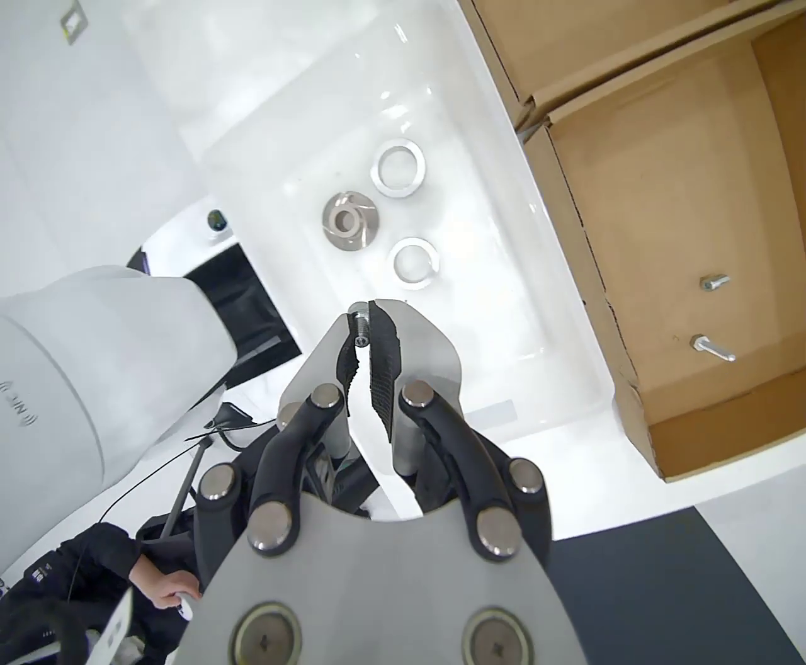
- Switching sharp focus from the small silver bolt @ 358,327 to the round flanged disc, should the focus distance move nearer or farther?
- farther
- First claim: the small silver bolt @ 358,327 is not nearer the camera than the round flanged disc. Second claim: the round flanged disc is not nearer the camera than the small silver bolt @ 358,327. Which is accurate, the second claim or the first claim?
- the second claim
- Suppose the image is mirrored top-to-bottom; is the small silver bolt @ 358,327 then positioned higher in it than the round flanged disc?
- yes
